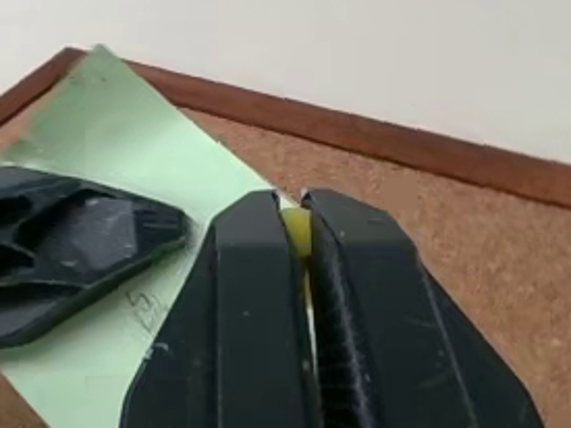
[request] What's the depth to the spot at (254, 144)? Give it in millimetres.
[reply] 298mm
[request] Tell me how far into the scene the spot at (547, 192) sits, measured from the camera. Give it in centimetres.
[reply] 25.2cm
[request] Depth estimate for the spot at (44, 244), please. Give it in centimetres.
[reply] 12.7cm
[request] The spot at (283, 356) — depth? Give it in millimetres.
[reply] 68mm
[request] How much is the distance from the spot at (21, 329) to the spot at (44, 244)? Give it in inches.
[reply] 0.6in
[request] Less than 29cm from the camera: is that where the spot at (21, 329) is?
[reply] Yes
